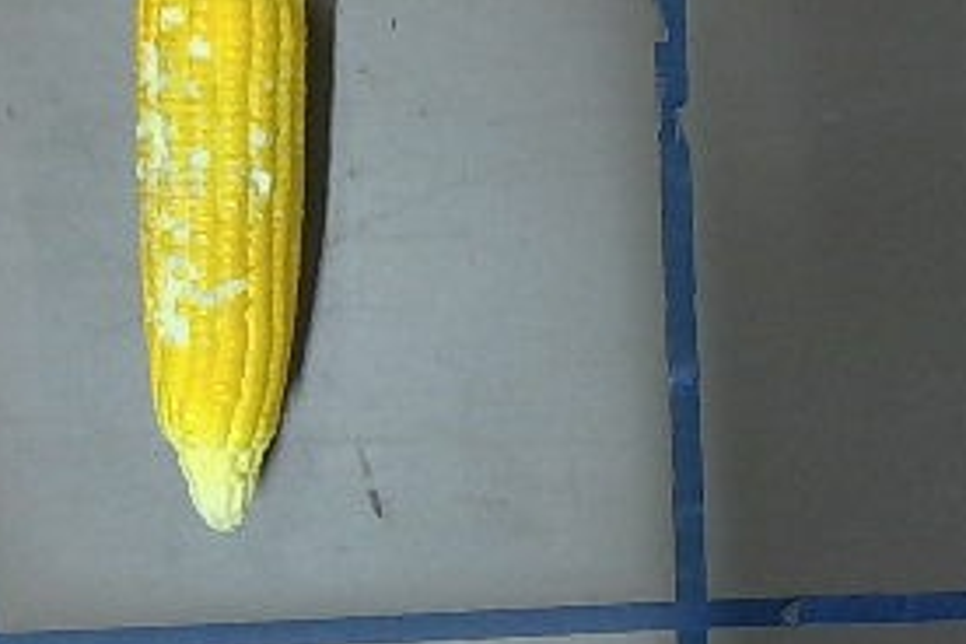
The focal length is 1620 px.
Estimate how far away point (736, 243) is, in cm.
51.2
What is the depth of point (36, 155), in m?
0.509
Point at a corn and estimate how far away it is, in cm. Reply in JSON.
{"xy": [218, 1], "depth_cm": 45.8}
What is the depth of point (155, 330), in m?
0.477
